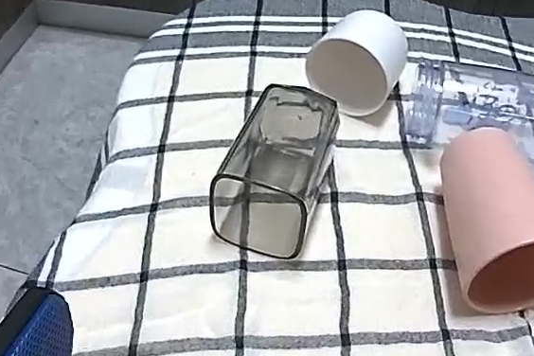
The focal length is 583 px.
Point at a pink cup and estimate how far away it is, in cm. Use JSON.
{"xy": [504, 224], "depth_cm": 31.1}
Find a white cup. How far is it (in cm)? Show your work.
Pixel: (360, 61)
Opposite edges: (327, 32), (393, 87)
Apparent size = √((393 - 327)² + (87 - 32)²) = 86 px
True size ≈ 6.3 cm
Depth = focal length × true size / apparent size = 583 × 6.3 / 86 = 42.7 cm
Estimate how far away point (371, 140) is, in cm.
43.7
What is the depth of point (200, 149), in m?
0.412
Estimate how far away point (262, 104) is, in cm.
36.2
